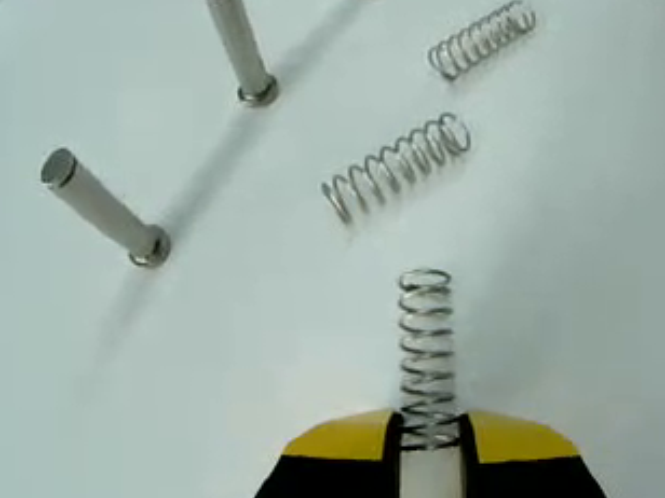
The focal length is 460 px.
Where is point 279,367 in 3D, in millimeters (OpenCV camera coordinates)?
(-17, 37, 139)

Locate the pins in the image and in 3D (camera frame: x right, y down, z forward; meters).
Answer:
(236,37), at (-0.036, -0.073, 0.146)

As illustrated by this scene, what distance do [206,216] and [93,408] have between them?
0.083 metres

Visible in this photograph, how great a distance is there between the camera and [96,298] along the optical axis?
0.158 meters

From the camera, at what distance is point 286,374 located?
13.8 centimetres

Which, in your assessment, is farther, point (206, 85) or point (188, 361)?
point (206, 85)

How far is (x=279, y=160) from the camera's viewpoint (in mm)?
167

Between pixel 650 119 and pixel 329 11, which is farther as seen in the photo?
pixel 329 11

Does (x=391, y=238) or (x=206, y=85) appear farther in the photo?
(x=206, y=85)

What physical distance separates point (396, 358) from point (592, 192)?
3.58 inches

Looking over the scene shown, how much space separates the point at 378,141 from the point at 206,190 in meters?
0.067

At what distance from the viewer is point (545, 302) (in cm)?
13.3

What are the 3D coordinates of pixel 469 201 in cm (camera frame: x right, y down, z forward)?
(4.6, -1.6, 15.0)

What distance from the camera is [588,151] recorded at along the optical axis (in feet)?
0.490

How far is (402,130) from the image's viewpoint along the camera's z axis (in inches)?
6.46

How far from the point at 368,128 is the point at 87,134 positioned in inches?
5.26

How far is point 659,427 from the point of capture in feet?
0.362

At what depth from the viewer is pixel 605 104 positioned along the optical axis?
156 millimetres
